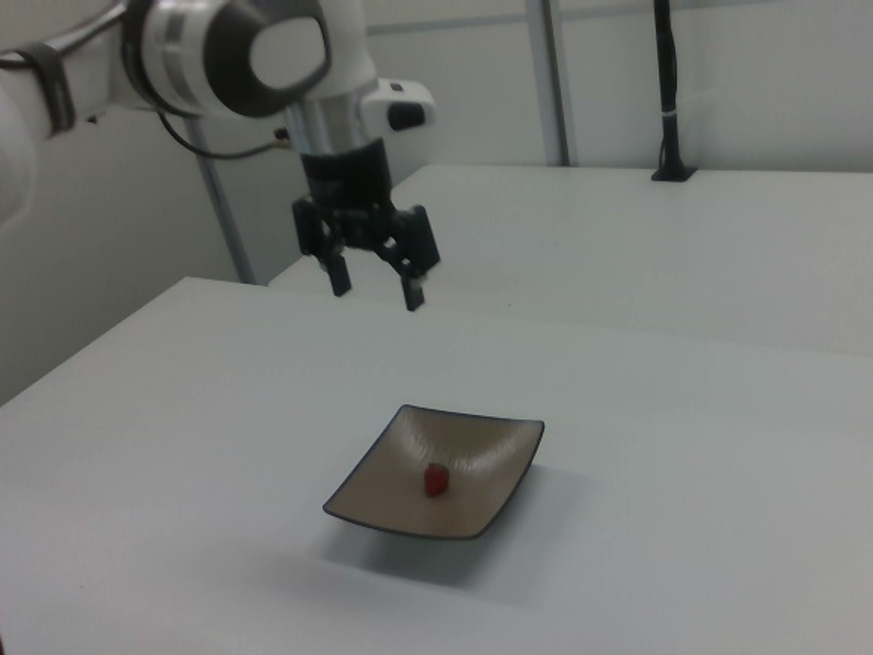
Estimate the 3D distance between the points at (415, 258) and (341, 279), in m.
0.121
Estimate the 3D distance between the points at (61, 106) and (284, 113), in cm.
17.6
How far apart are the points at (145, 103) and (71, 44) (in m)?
0.070
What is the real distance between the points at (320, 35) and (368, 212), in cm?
17.4
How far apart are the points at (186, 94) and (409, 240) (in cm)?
22.5
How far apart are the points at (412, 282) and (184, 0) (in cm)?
30.7
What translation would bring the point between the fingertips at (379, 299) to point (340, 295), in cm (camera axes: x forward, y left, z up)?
1.5, 4.1, 0.6
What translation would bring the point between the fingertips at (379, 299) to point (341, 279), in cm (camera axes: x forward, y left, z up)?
1.3, 3.9, 2.0
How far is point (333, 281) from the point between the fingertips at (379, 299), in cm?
4.9
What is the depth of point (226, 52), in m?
0.647
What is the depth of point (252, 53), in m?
0.653
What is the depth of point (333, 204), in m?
0.807
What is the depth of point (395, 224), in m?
0.826
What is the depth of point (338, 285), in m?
0.914
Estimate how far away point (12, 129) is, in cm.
53.4
